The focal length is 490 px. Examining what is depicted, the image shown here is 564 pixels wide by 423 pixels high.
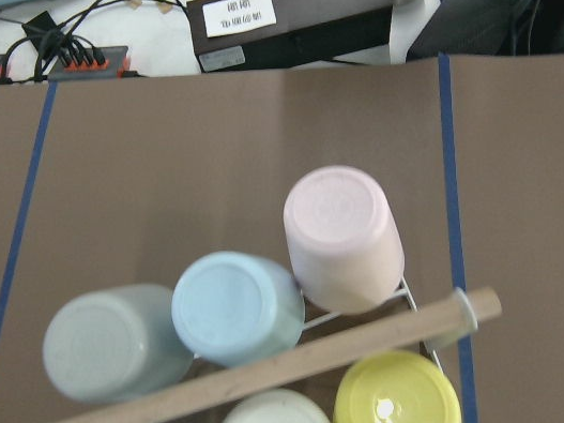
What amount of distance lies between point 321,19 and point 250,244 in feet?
0.902

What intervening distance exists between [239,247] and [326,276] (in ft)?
0.549

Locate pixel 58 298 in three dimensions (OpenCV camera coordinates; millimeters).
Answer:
(-200, 77, 443)

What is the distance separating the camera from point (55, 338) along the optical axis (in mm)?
261

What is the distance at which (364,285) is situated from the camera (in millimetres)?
288

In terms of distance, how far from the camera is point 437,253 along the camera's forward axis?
410 millimetres

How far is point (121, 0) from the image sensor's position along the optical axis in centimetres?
67.5

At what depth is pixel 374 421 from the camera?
23.2cm

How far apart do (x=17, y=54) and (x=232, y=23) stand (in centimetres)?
32.4

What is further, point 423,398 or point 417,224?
point 417,224

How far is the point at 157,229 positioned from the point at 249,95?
0.157 m

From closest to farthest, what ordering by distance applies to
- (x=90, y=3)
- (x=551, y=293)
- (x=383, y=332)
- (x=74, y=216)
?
(x=383, y=332), (x=551, y=293), (x=74, y=216), (x=90, y=3)

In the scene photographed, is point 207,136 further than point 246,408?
Yes

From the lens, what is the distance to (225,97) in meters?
0.486

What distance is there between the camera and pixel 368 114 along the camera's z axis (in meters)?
0.459

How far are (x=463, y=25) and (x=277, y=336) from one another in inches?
17.45

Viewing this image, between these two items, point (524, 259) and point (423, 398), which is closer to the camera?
point (423, 398)

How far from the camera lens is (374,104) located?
0.461 m

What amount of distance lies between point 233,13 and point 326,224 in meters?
0.385

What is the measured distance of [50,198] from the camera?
0.476 m

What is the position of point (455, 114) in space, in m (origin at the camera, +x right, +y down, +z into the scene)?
(0.157, -0.088, 0.446)

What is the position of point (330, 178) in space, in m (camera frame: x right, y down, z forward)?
(0.027, -0.018, 0.275)

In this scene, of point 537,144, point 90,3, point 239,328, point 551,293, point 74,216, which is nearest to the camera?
point 239,328
